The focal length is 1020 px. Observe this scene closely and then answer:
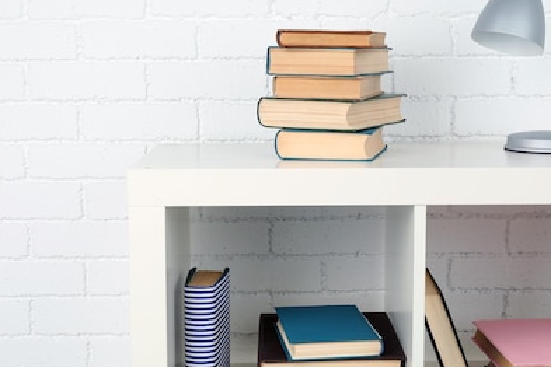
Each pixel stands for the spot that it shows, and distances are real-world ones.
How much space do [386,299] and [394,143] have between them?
31cm

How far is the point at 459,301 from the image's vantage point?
2143mm

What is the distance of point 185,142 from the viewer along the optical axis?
82.4 inches

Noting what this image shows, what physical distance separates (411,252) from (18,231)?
90 cm

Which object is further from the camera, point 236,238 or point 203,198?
point 236,238

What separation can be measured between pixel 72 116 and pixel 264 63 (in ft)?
1.33

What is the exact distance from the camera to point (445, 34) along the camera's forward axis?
6.77ft

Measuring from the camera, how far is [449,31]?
206 cm

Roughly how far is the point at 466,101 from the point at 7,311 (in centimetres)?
105

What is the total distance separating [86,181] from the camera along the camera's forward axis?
6.91 feet

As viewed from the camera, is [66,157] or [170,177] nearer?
[170,177]

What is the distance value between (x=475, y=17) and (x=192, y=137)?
0.62 metres

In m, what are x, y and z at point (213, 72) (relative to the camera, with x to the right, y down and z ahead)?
(-0.13, -0.23, 2.07)

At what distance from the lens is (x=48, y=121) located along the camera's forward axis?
6.84 ft

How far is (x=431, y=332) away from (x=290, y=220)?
503 mm

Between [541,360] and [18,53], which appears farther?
[18,53]

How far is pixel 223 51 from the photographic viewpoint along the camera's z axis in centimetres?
207

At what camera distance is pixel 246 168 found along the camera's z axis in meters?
1.59

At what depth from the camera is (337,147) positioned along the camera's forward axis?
1683 millimetres

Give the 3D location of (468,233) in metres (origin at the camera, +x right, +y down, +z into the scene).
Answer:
(0.40, 0.10, 2.13)

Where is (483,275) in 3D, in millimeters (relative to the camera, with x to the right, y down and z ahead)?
(434, 192, 2136)
